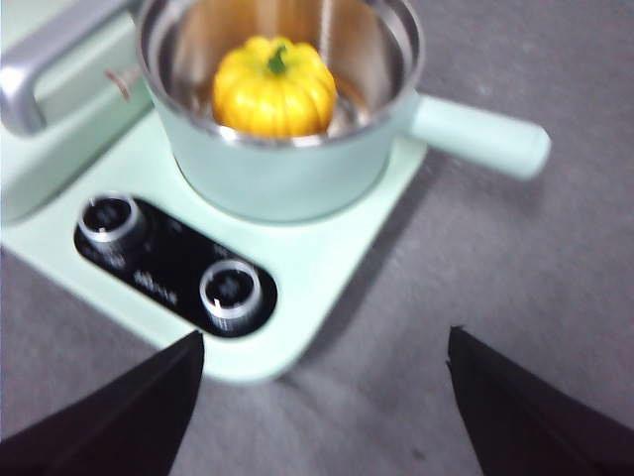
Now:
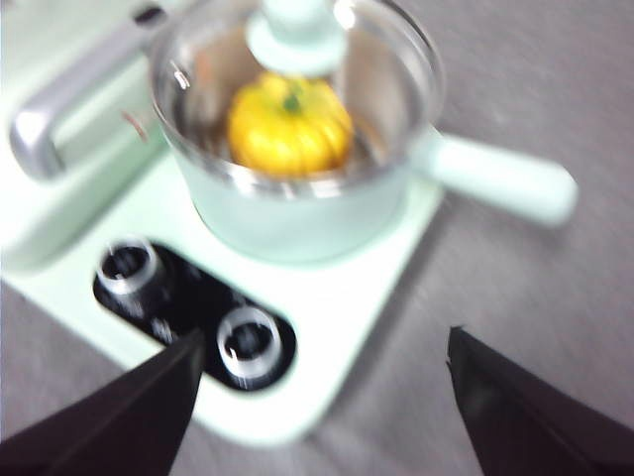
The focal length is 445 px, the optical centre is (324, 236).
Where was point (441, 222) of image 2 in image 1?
[421, 187]
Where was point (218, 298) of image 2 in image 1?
[201, 252]
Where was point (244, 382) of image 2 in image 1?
[224, 326]
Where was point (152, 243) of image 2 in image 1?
[134, 198]
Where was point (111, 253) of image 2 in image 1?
[93, 206]
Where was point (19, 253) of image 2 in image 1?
out of view
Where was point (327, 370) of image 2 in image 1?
[307, 321]
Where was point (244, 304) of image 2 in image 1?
[226, 257]
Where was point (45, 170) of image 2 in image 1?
[25, 124]
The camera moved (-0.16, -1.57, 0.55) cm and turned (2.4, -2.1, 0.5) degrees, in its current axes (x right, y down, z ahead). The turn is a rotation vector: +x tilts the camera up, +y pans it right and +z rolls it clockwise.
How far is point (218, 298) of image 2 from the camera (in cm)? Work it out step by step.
Match in image 1: (201, 252)
Lens distortion: small
Without the rotation = (201, 252) rotated by (-2.4, 2.1, -0.5) degrees = (218, 271)
Disparity in y = 271 - 298 = -27 px
Pixels from centre = 271 - 236 = 35 px
Depth = (focal length * move down - pixels from centre * move ahead) / disparity = (445 * (-1.57) - 35 * 0.55) / (-27) = (-698.65 - 19.25) / (-27) = -717.9 / (-27) = 26.6 cm
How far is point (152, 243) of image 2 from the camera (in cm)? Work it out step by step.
Match in image 1: (134, 198)
Lens distortion: small
Without the rotation = (134, 198) rotated by (-2.4, 2.1, -0.5) degrees = (153, 219)
Disparity in y = 219 - 243 = -24 px
Pixels from centre = 219 - 236 = -17 px
Depth = (focal length * move down - pixels from centre * move ahead) / disparity = (445 * (-1.57) - (-17) * 0.55) / (-24) = (-698.65 - (-9.35)) / (-24) = -689.3 / (-24) = 28.7 cm
